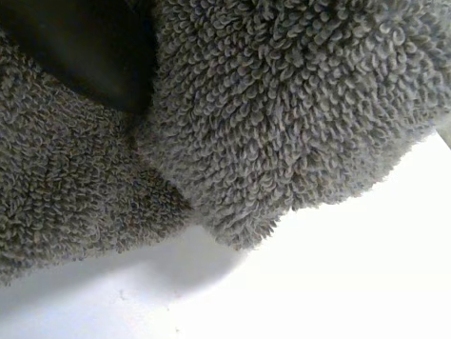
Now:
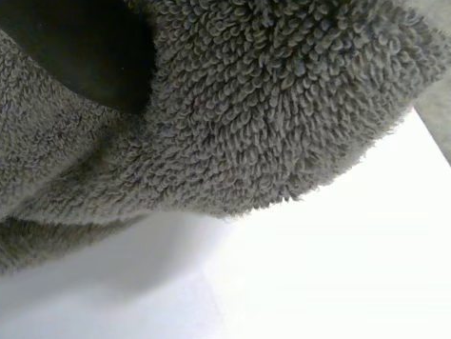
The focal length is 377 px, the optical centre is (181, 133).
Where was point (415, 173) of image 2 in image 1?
[421, 150]
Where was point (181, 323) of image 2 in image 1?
out of view
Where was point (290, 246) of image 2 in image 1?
[324, 234]
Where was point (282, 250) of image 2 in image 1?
[316, 241]
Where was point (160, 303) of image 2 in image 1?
[180, 325]
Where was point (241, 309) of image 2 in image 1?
[282, 319]
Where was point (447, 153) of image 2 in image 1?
[441, 131]
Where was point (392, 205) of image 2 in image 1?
[412, 182]
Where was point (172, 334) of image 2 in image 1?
out of view
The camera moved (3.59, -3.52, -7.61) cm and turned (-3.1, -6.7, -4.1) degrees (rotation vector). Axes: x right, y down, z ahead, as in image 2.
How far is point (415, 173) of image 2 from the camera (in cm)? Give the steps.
Same point in image 1: (421, 150)
Lens distortion: small
With the camera's turn undone = (421, 150) rotated by (3.1, 6.7, 4.1) degrees = (486, 150)
Disparity in x = 486 - 415 = 71 px
Pixels from centre = 486 - 181 = 305 px
Depth = (focal length * move right - pixels from centre * move ahead) / disparity = (377 * 3.59 - 305 * (-7.61)) / 71 = (1353.43 - (-2321.05)) / 71 = 3674.48 / 71 = 51.8 cm
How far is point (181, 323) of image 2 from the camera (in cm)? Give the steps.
Same point in image 1: out of view, so can't triangulate
Depth by eye ~ 30.6 cm
